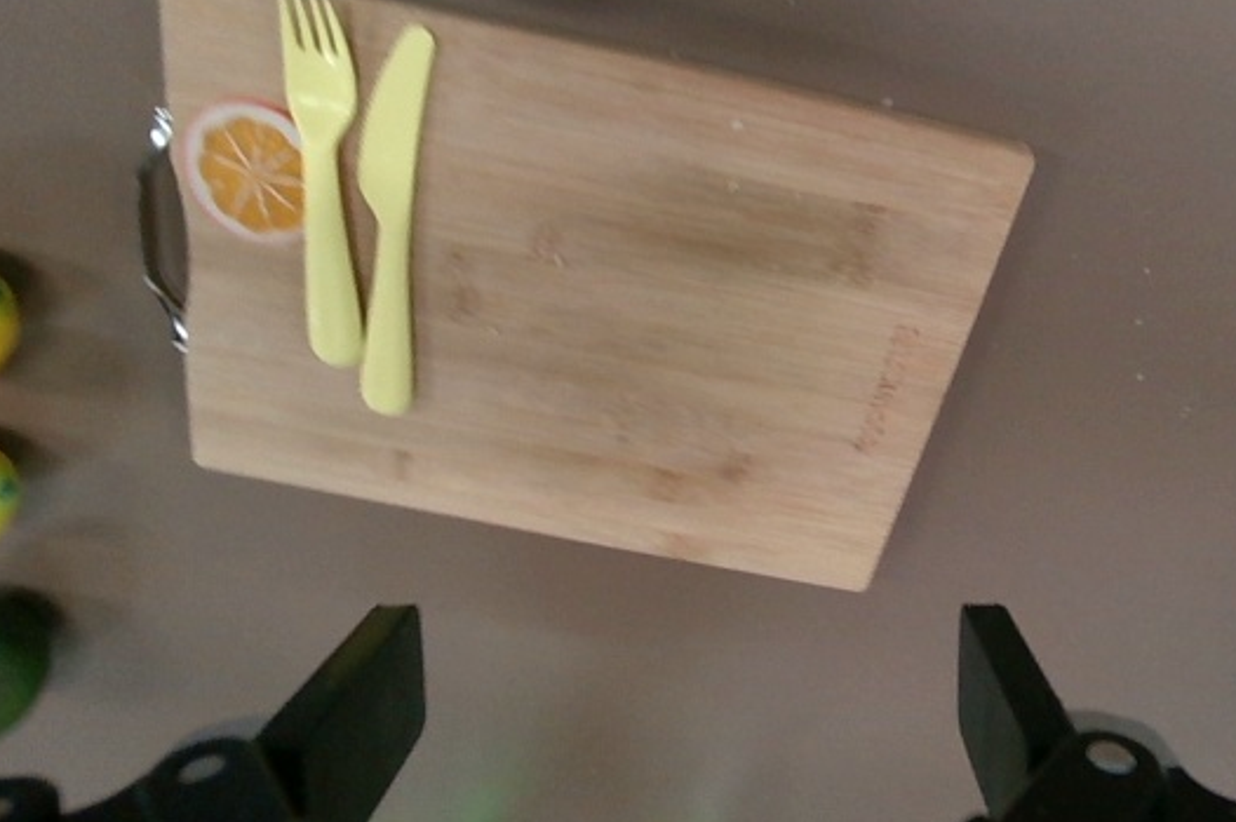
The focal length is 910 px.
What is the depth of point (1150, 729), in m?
0.516
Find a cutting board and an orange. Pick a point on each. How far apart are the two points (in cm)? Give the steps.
Cutting board: pixel (699, 283), depth ≈ 37.6 cm
Orange: pixel (243, 165), depth ≈ 35.1 cm
Difference in the image plane ≈ 18.2 cm
Depth difference = 37.6 - 35.1 = 2.5 cm
Distance = √(difference in the image plane² + depth difference²) = √(18.2² + 2.5²) = 18.4 cm
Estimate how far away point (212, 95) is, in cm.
34.2
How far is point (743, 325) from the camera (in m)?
0.385
